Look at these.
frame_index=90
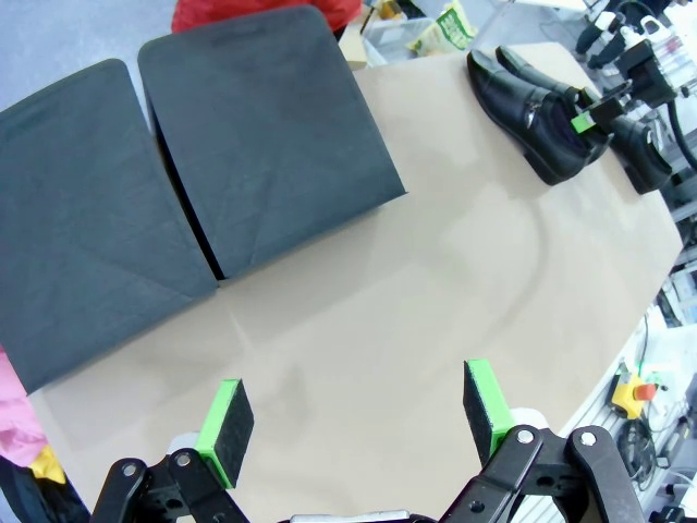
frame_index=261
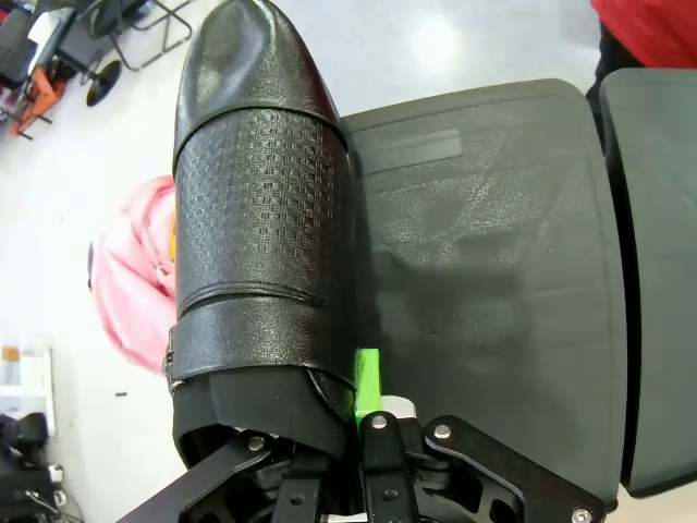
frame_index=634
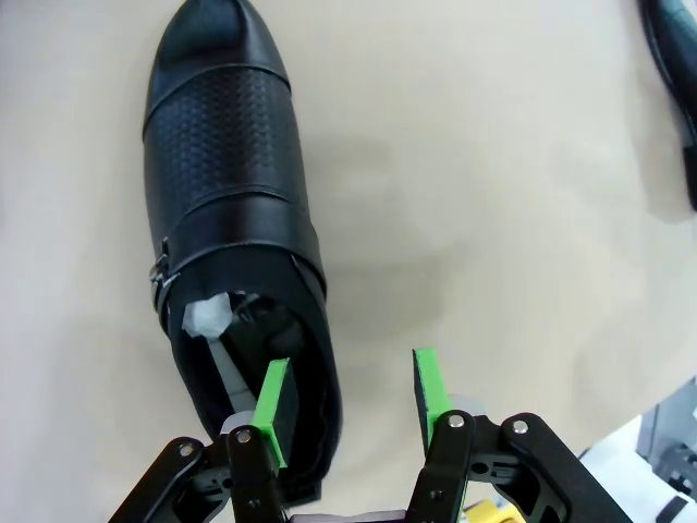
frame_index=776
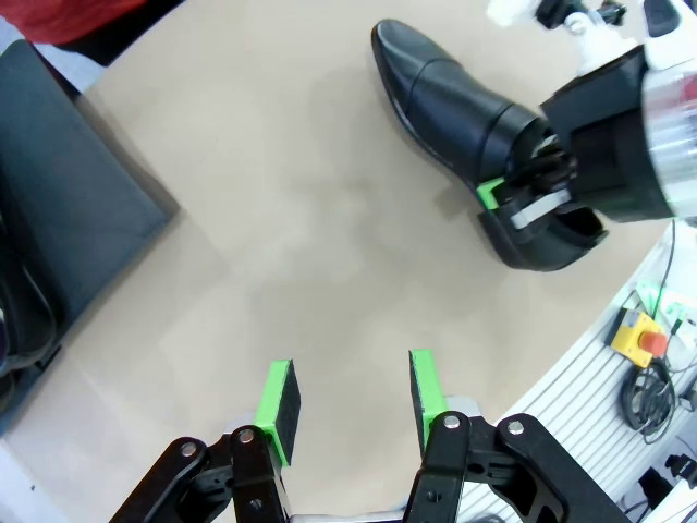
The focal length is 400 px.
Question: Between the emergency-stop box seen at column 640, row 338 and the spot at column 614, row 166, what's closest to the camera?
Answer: The spot at column 614, row 166.

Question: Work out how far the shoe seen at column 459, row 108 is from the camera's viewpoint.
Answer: ~297 mm.

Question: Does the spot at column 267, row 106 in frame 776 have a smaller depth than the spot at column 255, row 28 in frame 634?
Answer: No.

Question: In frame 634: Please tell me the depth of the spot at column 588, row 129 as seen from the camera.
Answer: ~260 mm.

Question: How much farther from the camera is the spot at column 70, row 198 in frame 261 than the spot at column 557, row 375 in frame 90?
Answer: 1438 mm.

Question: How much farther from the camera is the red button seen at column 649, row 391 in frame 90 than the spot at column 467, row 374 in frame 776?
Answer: 207 mm.

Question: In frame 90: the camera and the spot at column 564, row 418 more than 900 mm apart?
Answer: No.

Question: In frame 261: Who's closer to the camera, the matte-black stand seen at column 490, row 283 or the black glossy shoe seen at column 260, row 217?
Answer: The black glossy shoe.

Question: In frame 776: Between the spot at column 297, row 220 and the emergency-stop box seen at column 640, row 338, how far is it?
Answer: ~555 mm.

